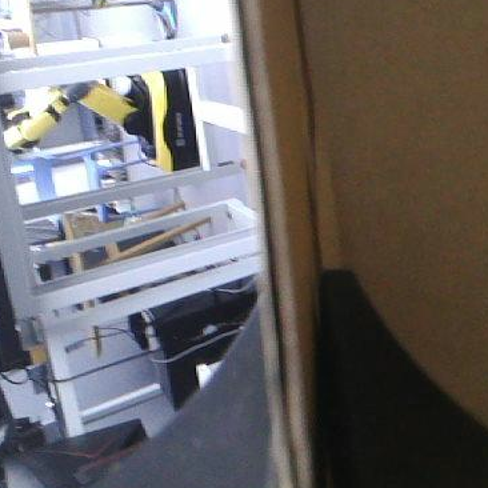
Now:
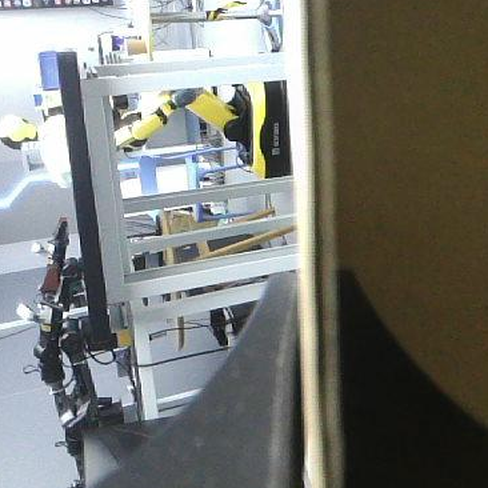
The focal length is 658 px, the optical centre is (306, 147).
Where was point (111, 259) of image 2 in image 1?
[14, 271]
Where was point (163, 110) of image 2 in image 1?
[54, 106]
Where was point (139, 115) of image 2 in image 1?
[27, 114]
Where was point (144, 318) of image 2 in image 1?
[58, 330]
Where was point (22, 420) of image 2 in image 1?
out of view
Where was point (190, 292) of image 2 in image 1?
[104, 298]
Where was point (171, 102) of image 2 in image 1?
[62, 97]
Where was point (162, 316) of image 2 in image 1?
[76, 326]
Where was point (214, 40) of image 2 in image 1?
[102, 29]
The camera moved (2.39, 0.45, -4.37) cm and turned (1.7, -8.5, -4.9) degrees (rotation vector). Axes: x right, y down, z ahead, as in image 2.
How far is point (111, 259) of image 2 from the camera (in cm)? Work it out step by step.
Match in image 1: (14, 271)
Lens distortion: small
With the camera's turn undone = (14, 271) rotated by (-1.7, 8.5, 4.9) degrees = (113, 264)
Parallax in y = 264 - 259 = 5 px, too small to triangulate
Estimated depth ≈ 169.8 cm
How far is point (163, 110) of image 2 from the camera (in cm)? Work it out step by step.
Match in image 1: (54, 106)
Lens distortion: small
With the camera's turn undone = (54, 106) rotated by (-1.7, 8.5, 4.9) degrees = (164, 111)
Parallax in x = 164 - 163 = 1 px, too small to triangulate
Estimated depth ≈ 419.4 cm
